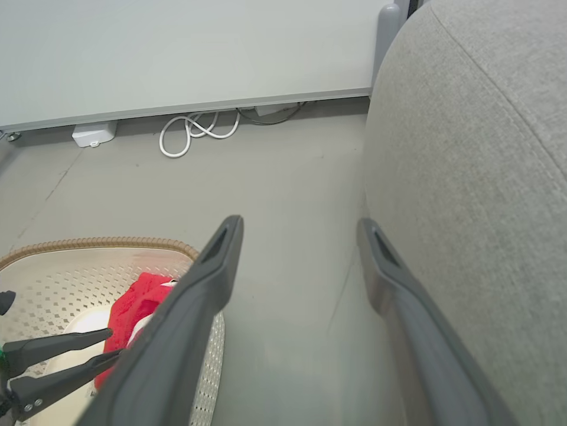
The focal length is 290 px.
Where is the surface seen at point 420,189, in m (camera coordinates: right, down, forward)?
(0.095, -0.016, 0.195)

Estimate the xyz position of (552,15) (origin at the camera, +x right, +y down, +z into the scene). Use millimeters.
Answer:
(171, -126, 161)

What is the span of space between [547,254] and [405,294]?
0.267ft

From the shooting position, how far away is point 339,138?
653 millimetres

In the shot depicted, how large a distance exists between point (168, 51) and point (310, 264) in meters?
0.497

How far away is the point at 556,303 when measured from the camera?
9.7 cm

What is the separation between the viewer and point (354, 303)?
42.1 cm

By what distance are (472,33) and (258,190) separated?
441mm

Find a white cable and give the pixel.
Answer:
[195,127]

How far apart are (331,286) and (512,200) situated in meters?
0.342

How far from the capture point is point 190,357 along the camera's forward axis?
0.219ft

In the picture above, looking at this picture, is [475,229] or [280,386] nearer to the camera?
[475,229]

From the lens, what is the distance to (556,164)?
11.2 centimetres

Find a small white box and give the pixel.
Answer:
(95, 134)

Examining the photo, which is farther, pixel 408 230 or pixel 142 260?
pixel 142 260

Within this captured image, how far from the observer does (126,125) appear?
0.783 m

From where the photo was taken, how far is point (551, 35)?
0.150 m

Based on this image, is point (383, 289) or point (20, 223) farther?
point (20, 223)

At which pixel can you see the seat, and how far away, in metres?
[517, 178], 0.124 metres

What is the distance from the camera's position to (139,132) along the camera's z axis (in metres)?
0.756
